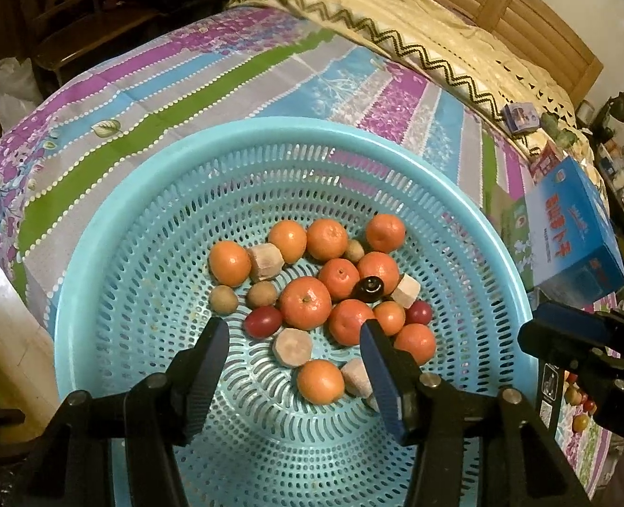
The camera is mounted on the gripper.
Question: At what distance from the camera does the point at (x=79, y=88) appear?
A: 54.4 centimetres B: 29.7 centimetres
Answer: B

Question: what depth is the point at (x=131, y=147) at
A: 28.0 centimetres B: 54.7 centimetres
Answer: A

Question: Relative to the camera, is the point at (x=94, y=135) farther off than the point at (x=267, y=319)?
A: No B: Yes
Answer: B

